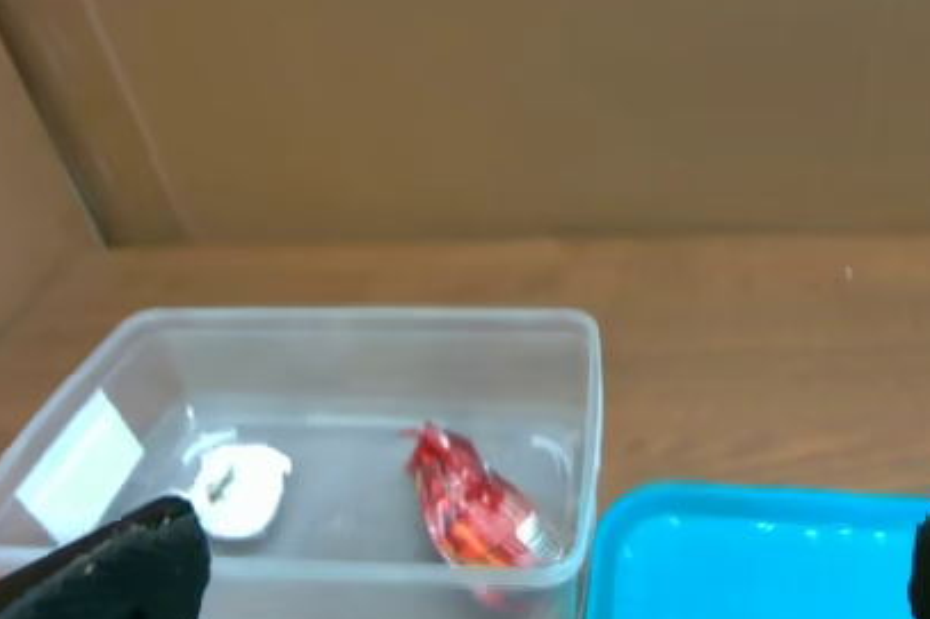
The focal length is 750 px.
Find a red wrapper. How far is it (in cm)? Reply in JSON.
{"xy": [485, 524], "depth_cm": 43.7}
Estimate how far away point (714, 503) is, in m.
0.45
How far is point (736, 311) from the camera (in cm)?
61.7
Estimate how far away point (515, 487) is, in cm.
48.0
